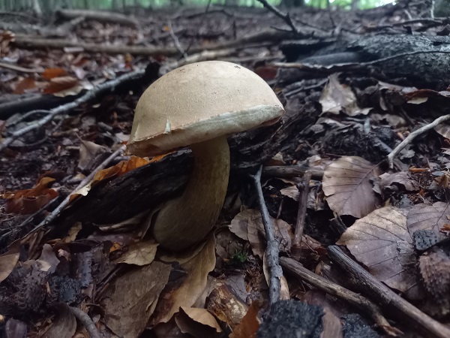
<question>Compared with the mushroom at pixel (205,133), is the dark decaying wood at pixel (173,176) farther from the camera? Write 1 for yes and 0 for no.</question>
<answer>1</answer>
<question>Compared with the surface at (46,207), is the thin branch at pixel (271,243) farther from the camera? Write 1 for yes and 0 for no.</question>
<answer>0</answer>
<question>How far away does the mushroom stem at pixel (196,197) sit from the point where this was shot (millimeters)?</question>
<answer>309</answer>
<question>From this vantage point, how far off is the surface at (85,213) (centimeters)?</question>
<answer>32.1</answer>
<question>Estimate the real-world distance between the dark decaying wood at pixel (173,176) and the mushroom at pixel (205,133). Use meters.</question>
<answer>0.102</answer>
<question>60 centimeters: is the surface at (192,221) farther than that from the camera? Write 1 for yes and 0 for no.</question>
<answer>0</answer>
